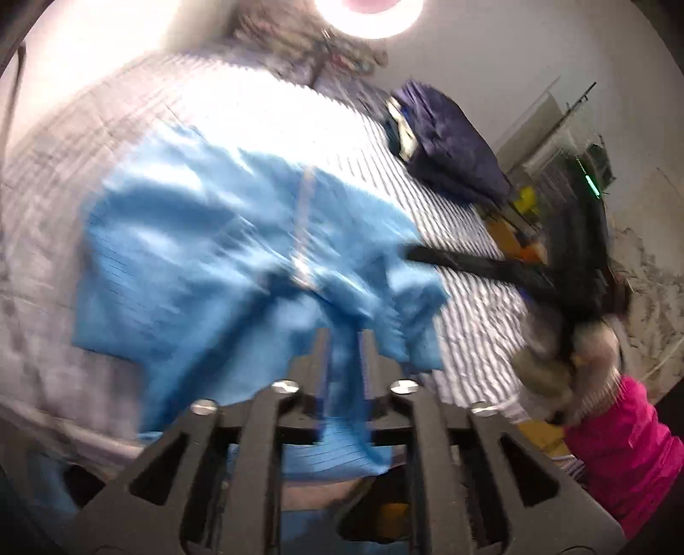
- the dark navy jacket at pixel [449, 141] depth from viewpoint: 48.4 centimeters
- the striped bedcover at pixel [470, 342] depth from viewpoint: 32.0 centimeters
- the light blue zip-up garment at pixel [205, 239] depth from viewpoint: 17.8 centimeters
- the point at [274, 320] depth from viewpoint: 17.3 centimeters
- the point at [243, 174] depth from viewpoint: 22.2 centimeters
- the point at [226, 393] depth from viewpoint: 13.6 centimeters
